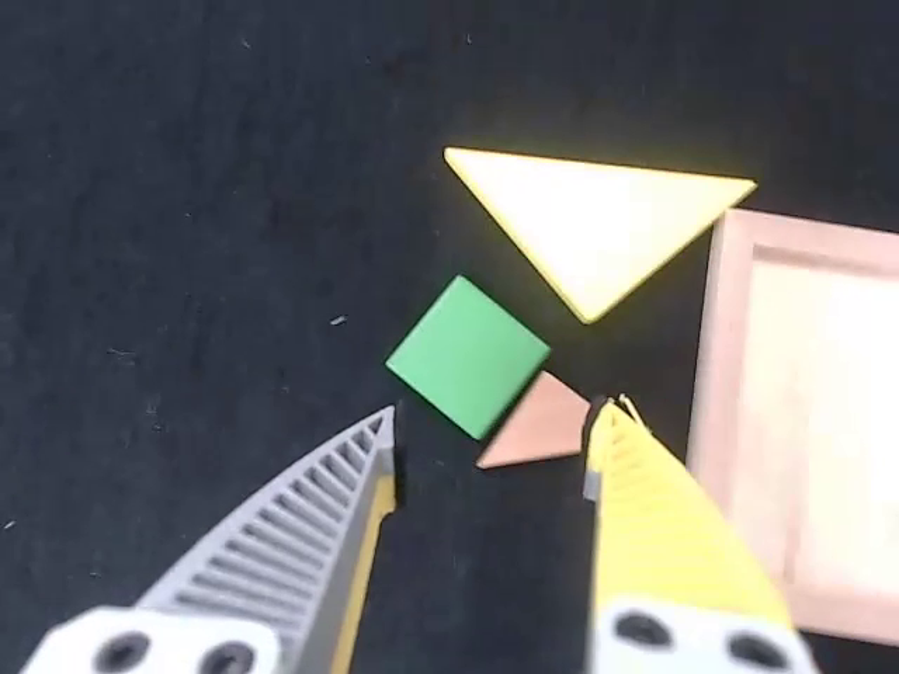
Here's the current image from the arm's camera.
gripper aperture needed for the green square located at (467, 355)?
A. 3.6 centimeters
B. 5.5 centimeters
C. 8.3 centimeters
A
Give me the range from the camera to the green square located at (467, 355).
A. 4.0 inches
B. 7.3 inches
B
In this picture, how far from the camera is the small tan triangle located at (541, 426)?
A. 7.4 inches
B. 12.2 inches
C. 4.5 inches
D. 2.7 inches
A
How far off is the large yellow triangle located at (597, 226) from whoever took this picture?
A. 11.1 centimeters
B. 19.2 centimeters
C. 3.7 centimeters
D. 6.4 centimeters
B
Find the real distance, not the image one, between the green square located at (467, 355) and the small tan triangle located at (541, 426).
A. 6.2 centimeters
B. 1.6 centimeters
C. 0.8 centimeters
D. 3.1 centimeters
D
